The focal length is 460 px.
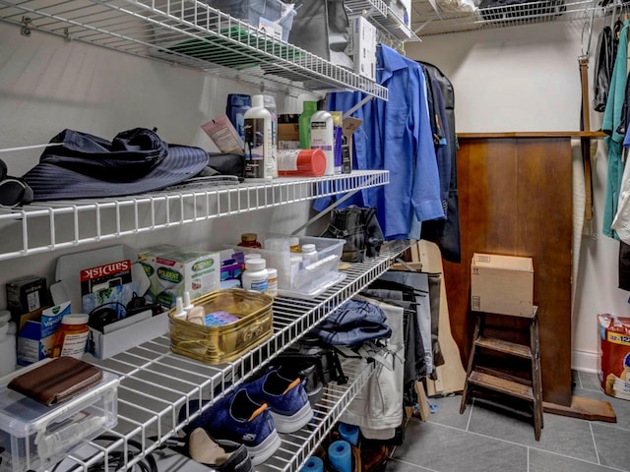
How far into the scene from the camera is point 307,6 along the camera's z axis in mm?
1318

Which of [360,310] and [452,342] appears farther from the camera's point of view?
[452,342]

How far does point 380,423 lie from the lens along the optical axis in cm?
169

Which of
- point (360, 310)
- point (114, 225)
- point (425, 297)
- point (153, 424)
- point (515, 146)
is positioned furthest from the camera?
point (515, 146)

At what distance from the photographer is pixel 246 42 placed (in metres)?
0.96

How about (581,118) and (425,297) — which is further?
(581,118)

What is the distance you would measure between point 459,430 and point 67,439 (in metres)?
2.03

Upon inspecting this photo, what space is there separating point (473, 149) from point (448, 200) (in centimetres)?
58

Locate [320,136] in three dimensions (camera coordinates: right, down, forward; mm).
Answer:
(16, -291, 1343)

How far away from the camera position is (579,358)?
112 inches

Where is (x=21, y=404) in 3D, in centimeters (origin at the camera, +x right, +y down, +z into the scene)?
(-40, 23, 62)

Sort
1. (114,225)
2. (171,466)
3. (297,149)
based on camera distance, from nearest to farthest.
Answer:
(171,466) < (114,225) < (297,149)

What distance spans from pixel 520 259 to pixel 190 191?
2173 mm

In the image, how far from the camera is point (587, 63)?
2.54m

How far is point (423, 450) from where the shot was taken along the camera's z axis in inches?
81.1

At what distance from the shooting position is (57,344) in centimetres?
83

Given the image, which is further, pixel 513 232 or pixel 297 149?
pixel 513 232

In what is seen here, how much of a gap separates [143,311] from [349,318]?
764 millimetres

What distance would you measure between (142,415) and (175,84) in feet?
2.77

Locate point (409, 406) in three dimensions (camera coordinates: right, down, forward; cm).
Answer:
(42, 75, 203)

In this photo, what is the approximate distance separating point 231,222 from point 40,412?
923 millimetres

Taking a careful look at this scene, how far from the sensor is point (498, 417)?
2348mm

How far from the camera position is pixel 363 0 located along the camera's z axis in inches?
63.7
